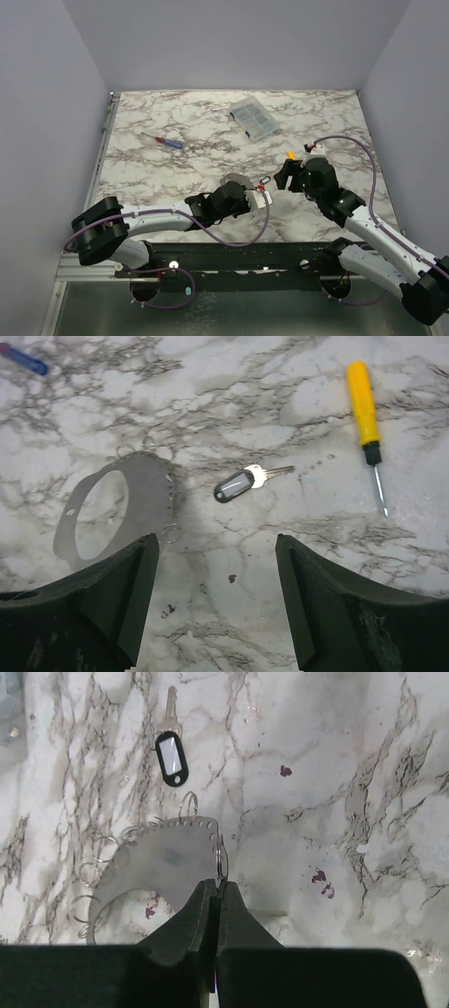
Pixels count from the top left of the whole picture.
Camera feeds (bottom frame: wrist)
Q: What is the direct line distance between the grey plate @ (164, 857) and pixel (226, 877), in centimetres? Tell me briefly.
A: Going straight from the grey plate @ (164, 857) to pixel (226, 877) covers 5.6 centimetres.
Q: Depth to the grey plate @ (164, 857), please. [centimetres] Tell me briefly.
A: The distance between the lens and the grey plate @ (164, 857) is 26.2 centimetres.
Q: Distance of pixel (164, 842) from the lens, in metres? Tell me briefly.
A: Pixel (164, 842) is at a depth of 0.264 metres.
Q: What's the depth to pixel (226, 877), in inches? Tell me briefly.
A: Pixel (226, 877) has a depth from the camera of 9.4 inches.
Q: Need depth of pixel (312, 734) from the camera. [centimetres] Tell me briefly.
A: The camera is separated from pixel (312, 734) by 23.3 centimetres.
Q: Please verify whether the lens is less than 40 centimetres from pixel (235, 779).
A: yes
